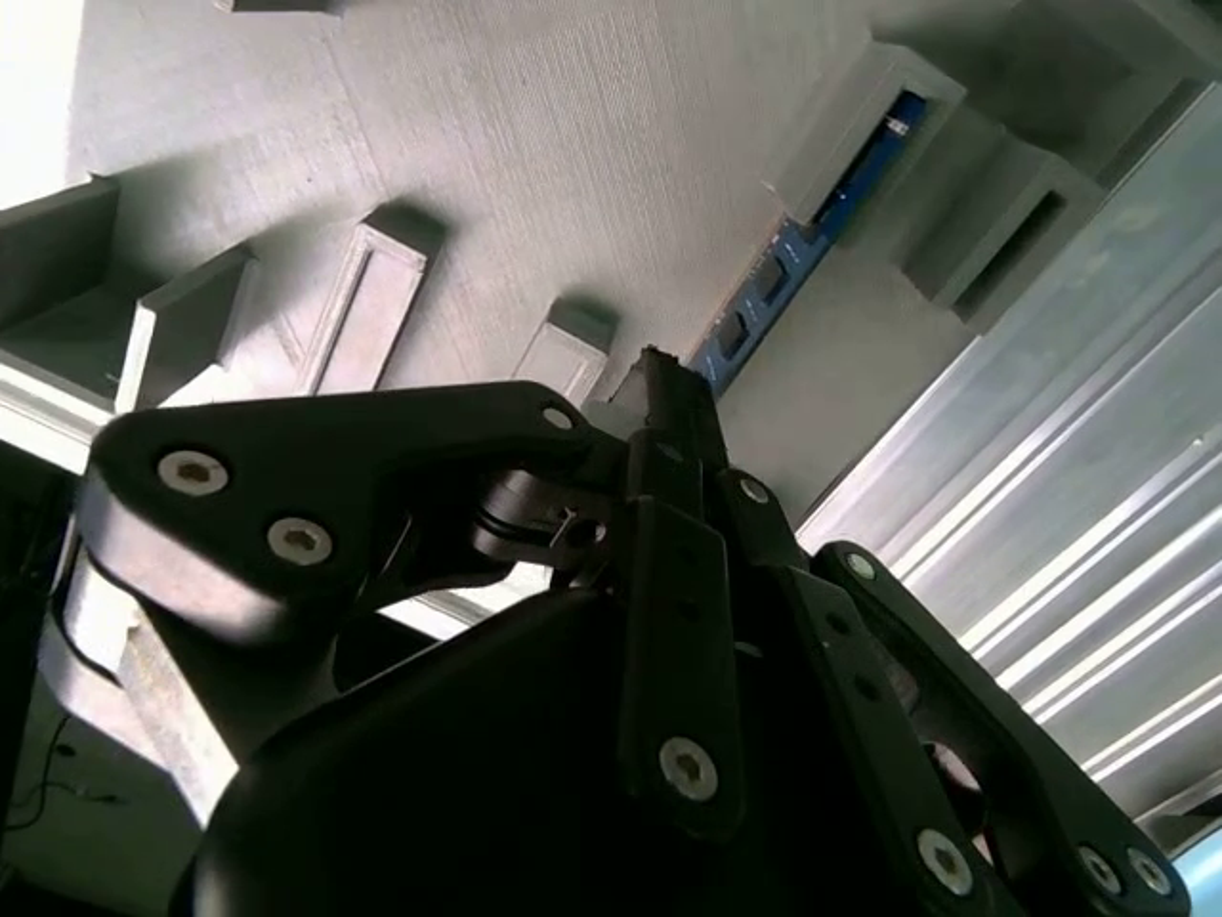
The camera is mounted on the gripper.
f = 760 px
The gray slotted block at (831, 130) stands 3 cm high.
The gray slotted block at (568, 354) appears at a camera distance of 18 cm.
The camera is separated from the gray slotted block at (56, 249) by 17 cm.
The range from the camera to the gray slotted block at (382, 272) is 17 cm.
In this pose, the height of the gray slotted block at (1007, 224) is 3 cm.
